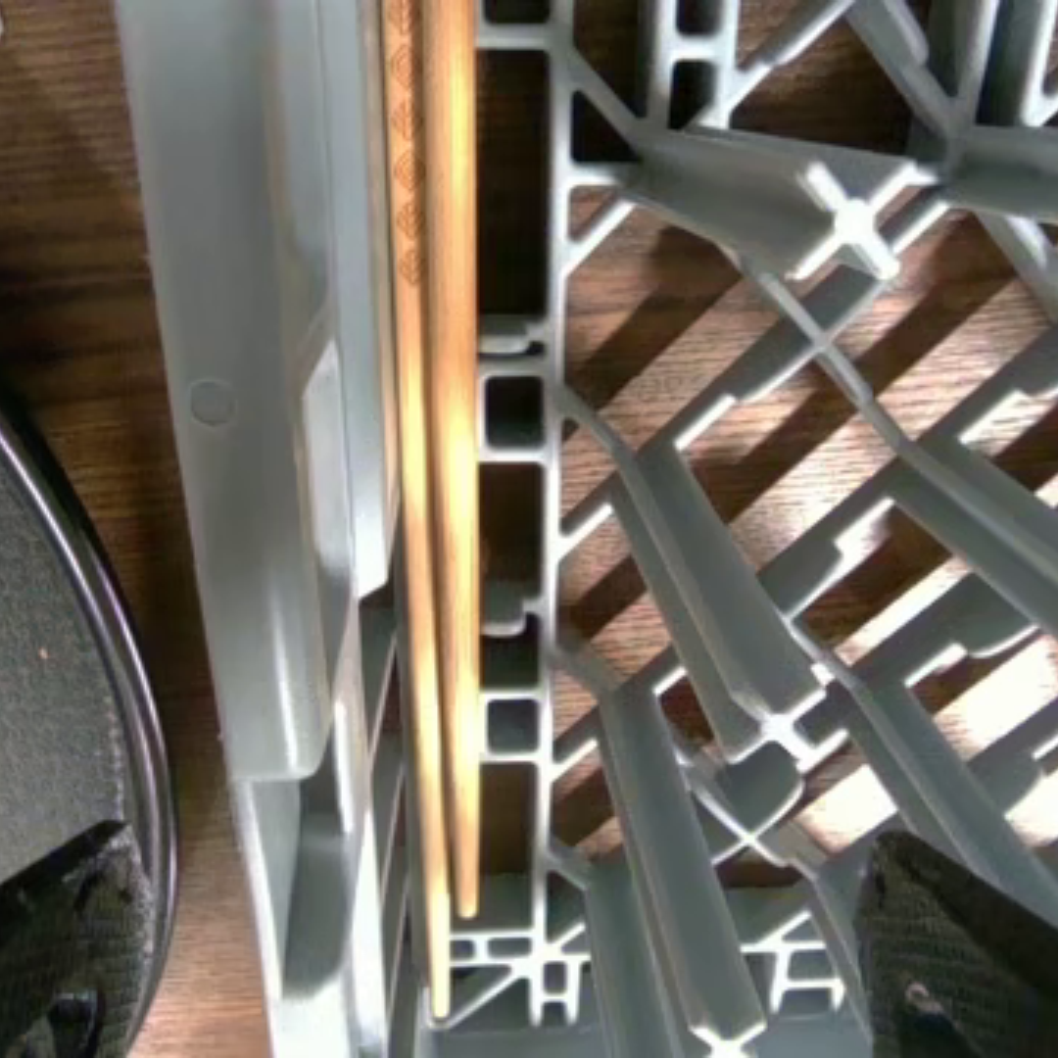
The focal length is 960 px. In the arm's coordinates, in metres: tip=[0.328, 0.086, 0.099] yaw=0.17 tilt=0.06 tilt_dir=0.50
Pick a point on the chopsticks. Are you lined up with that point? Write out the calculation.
Chopsticks: pixel (433, 442)
Going straight down, the gripper lands at: (465, 545)
Gap right in the picture ≈ -0.005 m
Gap up in the picture ≈ 0.018 m
Picture right, in the arm's axes = (cos(yaw), sin(yaw)) = (cos(0.17), sin(0.17)) = (0.986, 0.169)
Picture up, in the arm's axes = (-sin(yaw), cos(yaw)) = (-0.169, 0.986)
Move = gap right × picture right + gap up × picture up = -0.005 × (0.986, 0.169) + 0.018 × (-0.169, 0.986) = (-0.008, 0.017) m
Goal = tip + move = (0.328, 0.086) + (-0.008, 0.017) = (0.320, 0.103) m
Length of the move = √((-0.008)² + 0.017²) = 0.019 m
Lined up (within 0.02 m)? 0.019 < 0.02, so yes
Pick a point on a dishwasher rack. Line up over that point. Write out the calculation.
Dishwasher rack: pixel (263, 442)
Going straight down, the gripper lands at: (465, 545)
Gap right in the picture ≈ -0.019 m
Gap up in the picture ≈ 0.043 m
Picture right, in the arm's axes = (cos(yaw), sin(yaw)) = (cos(0.17), sin(0.17)) = (0.986, 0.169)
Picture up, in the arm's axes = (-sin(yaw), cos(yaw)) = (-0.169, 0.986)
Move = gap right × picture right + gap up × picture up = -0.019 × (0.986, 0.169) + 0.043 × (-0.169, 0.986) = (-0.026, 0.039) m
Goal = tip + move = (0.328, 0.086) + (-0.026, 0.039) = (0.302, 0.125) m
Length of the move = √((-0.026)² + 0.039²) = 0.047 m
Lined up already (within 0.02 m)? 0.047 ≥ 0.02, so no
